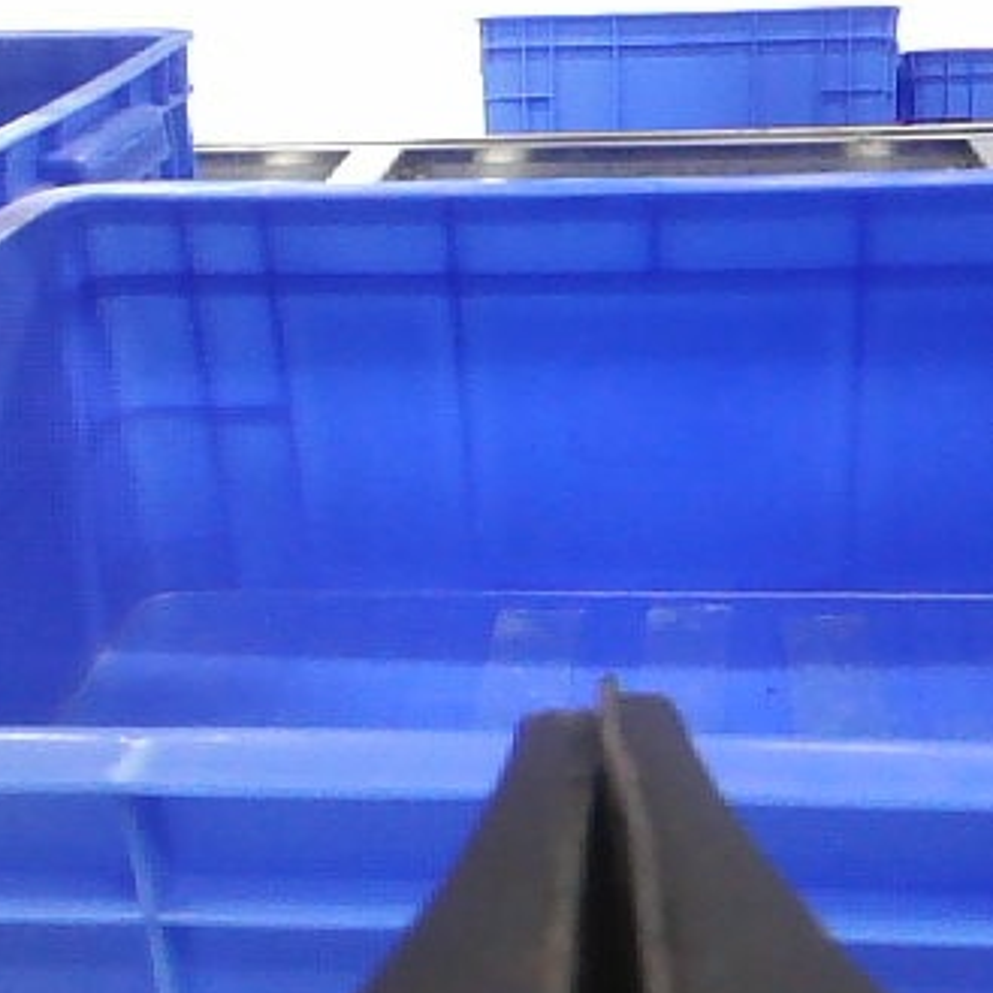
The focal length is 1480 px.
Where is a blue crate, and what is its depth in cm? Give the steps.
Location: (671, 67)
Edge pixels: (484, 76), (894, 65)
Span in the image = √((894 - 484)² + (76 - 65)²) = 410 px
Real span ≈ 42.2 cm
Depth = focal length × real span / span in the image = 1480 × 42.2 / 410 = 152.3 cm
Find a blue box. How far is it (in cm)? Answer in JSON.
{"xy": [92, 623], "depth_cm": 53.1}
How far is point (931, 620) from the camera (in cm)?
53.6
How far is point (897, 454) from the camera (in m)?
0.53
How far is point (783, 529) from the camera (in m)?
0.54
